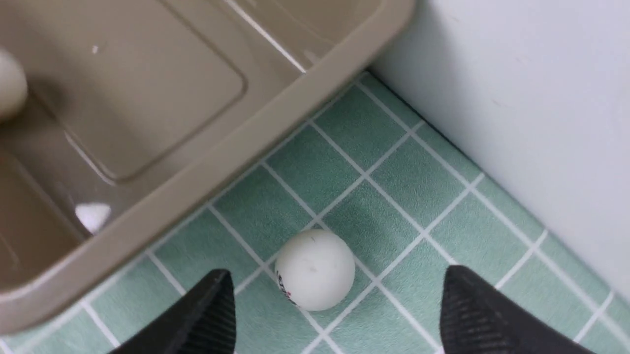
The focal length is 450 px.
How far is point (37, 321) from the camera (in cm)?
14.1
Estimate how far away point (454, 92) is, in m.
0.253
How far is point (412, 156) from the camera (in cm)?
26.2
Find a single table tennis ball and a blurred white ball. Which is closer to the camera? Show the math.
Single table tennis ball: pixel (315, 269), depth: about 20.7 cm
Blurred white ball: pixel (9, 83), depth: about 24.4 cm
Compare the depths: 20.7 < 24.4
Closer: single table tennis ball
